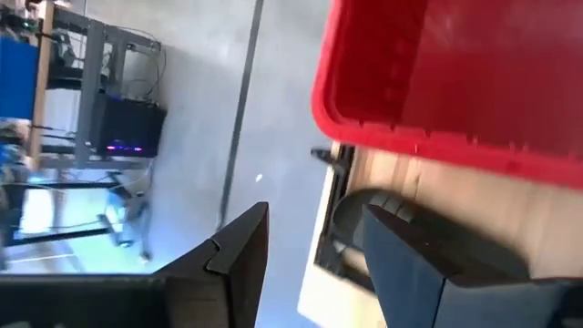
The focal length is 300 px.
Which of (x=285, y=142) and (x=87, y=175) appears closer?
(x=285, y=142)

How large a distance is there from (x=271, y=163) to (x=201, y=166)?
2.422 feet

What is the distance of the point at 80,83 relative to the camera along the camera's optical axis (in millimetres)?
2241

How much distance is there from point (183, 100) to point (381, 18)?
2.369m

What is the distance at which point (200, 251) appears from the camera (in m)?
0.067

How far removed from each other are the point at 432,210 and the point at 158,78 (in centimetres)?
286.7

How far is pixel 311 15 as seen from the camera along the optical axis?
5.503ft

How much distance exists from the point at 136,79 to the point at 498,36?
3212 mm

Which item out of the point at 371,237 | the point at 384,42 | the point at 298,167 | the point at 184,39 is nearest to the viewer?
the point at 371,237

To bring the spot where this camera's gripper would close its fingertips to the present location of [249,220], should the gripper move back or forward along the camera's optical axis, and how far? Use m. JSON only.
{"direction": "back", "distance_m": 0.023}

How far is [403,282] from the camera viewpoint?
2.95 inches

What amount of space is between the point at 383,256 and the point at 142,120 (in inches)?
109.07

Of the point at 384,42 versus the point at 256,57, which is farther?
the point at 256,57

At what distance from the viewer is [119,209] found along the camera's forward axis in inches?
105.58

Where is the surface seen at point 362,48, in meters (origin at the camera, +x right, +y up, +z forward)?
(0.085, 0.147, 0.366)

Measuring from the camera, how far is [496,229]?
0.377 meters

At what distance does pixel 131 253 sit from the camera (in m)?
2.857

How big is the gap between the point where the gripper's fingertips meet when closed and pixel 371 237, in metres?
0.021

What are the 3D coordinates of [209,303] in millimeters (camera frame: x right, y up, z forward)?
(-14, -22, 47)

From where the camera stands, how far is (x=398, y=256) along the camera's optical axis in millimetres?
77

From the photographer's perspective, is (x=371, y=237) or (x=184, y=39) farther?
(x=184, y=39)

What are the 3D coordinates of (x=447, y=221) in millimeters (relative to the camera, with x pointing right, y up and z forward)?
(209, -75, 398)

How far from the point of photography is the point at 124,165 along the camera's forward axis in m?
2.675

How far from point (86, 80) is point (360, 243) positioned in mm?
2540

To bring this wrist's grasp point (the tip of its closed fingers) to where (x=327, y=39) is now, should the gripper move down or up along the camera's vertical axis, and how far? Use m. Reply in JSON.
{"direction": "up", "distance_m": 0.169}

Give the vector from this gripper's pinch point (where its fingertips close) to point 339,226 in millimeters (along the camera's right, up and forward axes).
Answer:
(63, -76, 364)

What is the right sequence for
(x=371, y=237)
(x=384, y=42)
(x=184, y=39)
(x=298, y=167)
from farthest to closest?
(x=184, y=39)
(x=298, y=167)
(x=384, y=42)
(x=371, y=237)
